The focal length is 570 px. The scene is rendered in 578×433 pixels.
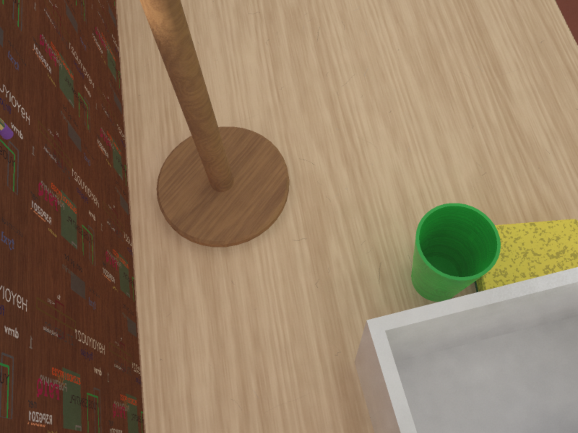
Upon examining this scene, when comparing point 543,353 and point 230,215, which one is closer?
point 543,353

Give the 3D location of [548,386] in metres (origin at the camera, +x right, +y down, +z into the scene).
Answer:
(0.249, 0.163, 0.547)

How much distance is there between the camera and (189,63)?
1.458 feet

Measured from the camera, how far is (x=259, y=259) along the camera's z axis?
2.030 ft

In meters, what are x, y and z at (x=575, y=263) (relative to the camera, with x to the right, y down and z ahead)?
(0.286, 0.047, 0.570)

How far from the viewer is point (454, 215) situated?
1.744 feet

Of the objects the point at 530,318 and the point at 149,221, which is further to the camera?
the point at 149,221

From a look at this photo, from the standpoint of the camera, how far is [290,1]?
30.25 inches

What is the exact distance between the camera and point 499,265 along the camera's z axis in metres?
0.573

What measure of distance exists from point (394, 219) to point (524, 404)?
0.224m

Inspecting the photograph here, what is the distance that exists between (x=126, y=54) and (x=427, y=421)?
569 millimetres

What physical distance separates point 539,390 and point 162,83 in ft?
1.804

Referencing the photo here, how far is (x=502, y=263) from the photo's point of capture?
0.574 m

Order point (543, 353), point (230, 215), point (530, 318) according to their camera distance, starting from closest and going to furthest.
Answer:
point (530, 318), point (543, 353), point (230, 215)

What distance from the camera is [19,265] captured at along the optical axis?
26.94 inches

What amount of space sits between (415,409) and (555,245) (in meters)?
0.219

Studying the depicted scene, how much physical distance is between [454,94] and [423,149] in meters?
0.089

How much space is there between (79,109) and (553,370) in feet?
2.828

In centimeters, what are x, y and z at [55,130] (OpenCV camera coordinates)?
(-36.3, -13.3, 88.7)

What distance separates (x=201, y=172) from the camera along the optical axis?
651 millimetres

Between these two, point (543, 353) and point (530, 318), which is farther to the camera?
point (543, 353)

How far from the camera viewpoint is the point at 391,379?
39.6 centimetres

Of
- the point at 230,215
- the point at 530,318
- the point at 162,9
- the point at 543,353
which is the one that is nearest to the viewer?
the point at 162,9
